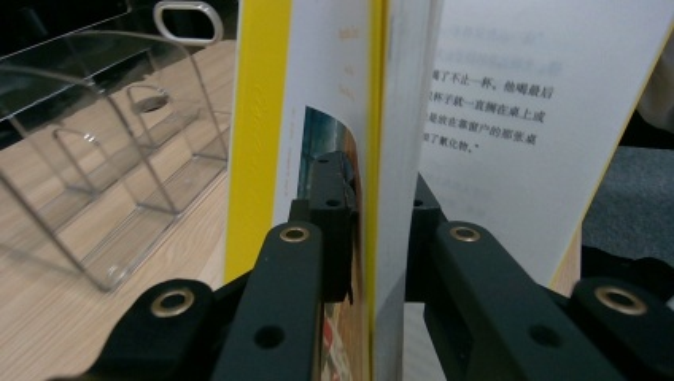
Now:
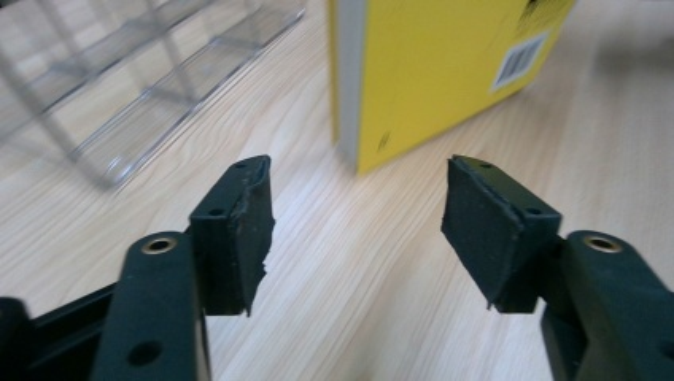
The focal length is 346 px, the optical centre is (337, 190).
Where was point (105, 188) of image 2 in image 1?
[106, 290]
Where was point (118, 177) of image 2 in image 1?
[116, 280]
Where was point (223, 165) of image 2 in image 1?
[197, 264]
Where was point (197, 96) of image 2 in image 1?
[178, 208]
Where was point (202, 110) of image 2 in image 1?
[182, 219]
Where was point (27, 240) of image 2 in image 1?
[45, 338]
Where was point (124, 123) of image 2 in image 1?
[121, 234]
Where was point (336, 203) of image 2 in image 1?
hidden
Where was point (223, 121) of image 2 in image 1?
[198, 227]
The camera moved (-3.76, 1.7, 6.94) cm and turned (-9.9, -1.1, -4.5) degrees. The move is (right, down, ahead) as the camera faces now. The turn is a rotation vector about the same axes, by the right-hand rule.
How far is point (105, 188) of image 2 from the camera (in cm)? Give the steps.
Same point in image 1: (106, 290)
Lens distortion: small
With the camera's turn undone = (106, 290) rotated by (9.9, 1.1, 4.5) degrees = (117, 210)
Shift in y = 210 - 188 = 22 px
Pixels from centre = 210 - 190 = 20 px
Depth = (focal length · move down - pixels from centre · move ahead) / shift = (346 · 1.7 - 20 · 6.94) / 22 = (588.2 - 138.8) / 22 = 449.4 / 22 = 20.4 cm
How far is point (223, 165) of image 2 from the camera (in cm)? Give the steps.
Same point in image 1: (197, 264)
Lens distortion: small
With the camera's turn undone = (197, 264) rotated by (9.9, 1.1, 4.5) degrees = (204, 192)
Shift in y = 192 - 165 = 27 px
Pixels from centre = 192 - 190 = 2 px
Depth = (focal length · move down - pixels from centre · move ahead) / shift = (346 · 1.7 - 2 · 6.94) / 27 = (588.2 - 13.88) / 27 = 574.32 / 27 = 21.3 cm
